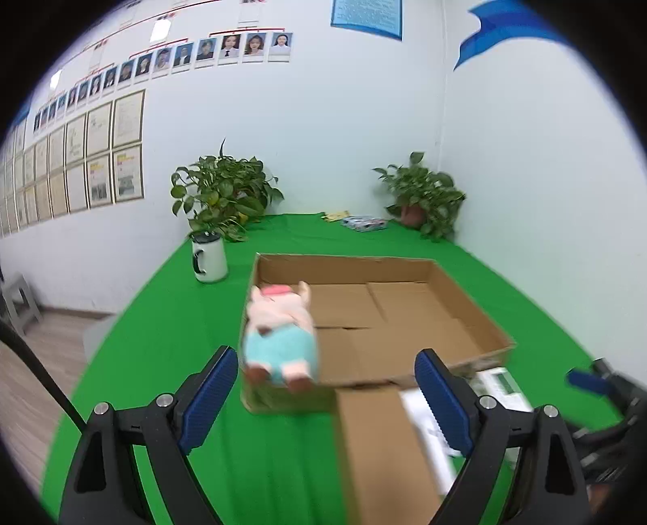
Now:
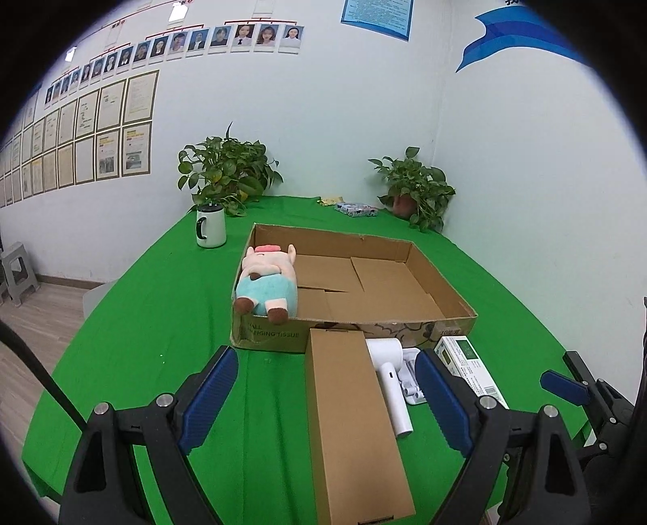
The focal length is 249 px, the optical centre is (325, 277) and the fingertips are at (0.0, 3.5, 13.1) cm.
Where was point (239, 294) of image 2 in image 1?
[249, 356]
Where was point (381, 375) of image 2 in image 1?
[420, 432]
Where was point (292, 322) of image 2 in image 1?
[316, 388]
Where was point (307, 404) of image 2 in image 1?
[340, 473]
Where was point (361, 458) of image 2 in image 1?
out of view
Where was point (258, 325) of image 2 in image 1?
[276, 393]
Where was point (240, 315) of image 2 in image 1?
[254, 384]
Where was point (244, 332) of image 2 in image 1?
[260, 399]
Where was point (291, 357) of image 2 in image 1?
[316, 419]
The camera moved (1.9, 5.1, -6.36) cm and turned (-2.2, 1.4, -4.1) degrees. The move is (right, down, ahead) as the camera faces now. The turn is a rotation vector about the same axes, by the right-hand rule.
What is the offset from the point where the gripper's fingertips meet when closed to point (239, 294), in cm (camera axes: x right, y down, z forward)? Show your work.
Match in image 1: (249, 356)
Lens distortion: too large to triangulate
Depth by eye ~ 33.2 cm
Right of the camera ~ -12.1 cm
Down from the camera ~ 2.3 cm
Offset = (right, down, depth) - fingertips = (-12.1, 2.3, 33.2) - (0.0, 3.5, 13.1) = (-12.1, -1.2, 20.1) cm
If I closed now, would that point be between the fingertips? no
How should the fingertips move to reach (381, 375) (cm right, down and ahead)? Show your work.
Match in image 1: (420, 432)
Lens distortion: too large to triangulate
Depth by eye ~ 31.3 cm
Right of the camera ~ 7.7 cm
Down from the camera ~ 13.3 cm
Offset = (right, down, depth) - fingertips = (7.7, 13.3, 31.3) - (0.0, 3.5, 13.1) = (7.7, 9.8, 18.2) cm
If I closed now, would that point be between the fingertips? no
